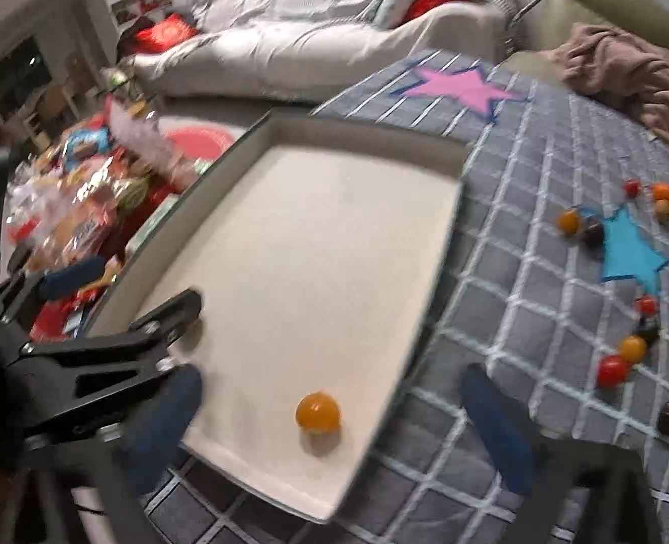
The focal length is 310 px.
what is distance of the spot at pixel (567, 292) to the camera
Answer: ~181 millimeters.
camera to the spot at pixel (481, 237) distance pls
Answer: ~218 millimeters.
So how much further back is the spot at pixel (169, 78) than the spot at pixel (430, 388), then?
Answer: ~1432 millimeters.
